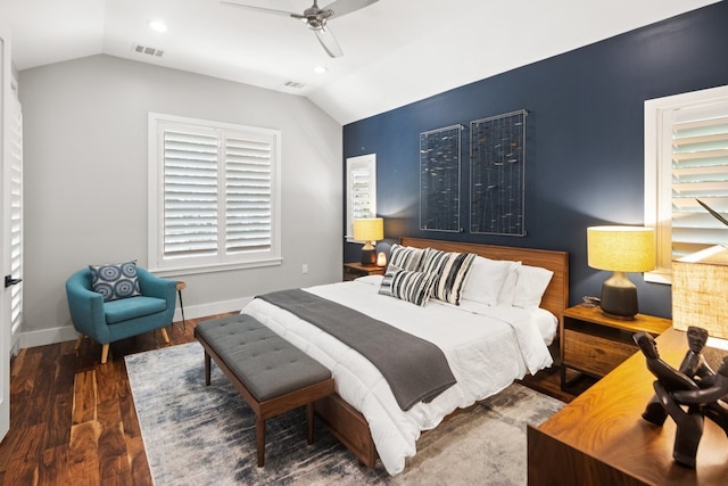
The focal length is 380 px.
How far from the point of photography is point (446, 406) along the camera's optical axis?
7.36 ft

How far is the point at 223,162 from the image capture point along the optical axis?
4938 millimetres

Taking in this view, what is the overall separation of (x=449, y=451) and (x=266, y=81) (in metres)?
4.64

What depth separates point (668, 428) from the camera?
110 centimetres

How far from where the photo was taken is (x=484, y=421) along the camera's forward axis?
2.54 meters

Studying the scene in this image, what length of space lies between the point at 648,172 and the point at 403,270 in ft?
6.85

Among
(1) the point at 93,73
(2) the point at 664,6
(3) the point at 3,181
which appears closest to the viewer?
(3) the point at 3,181

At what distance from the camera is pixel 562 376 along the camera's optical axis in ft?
9.55

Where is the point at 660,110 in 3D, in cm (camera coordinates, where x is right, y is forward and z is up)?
(213, 276, 95)

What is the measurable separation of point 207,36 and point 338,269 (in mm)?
3633

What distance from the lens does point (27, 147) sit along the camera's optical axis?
377 centimetres

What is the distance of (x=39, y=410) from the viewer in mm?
2703

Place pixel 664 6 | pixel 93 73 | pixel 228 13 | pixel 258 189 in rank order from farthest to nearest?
pixel 258 189 > pixel 93 73 > pixel 228 13 > pixel 664 6

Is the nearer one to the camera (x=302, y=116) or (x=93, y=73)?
(x=93, y=73)

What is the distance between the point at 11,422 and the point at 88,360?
3.70 ft

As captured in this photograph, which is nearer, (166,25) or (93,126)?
(166,25)

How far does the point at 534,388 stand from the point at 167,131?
4679mm

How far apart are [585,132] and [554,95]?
457mm

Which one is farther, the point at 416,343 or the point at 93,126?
the point at 93,126

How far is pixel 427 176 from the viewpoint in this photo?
15.2ft

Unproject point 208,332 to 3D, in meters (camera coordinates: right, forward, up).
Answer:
(-1.17, 2.90, -0.68)

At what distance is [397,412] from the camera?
2014mm

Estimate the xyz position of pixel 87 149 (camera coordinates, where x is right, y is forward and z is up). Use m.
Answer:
(-2.96, 4.10, 1.00)
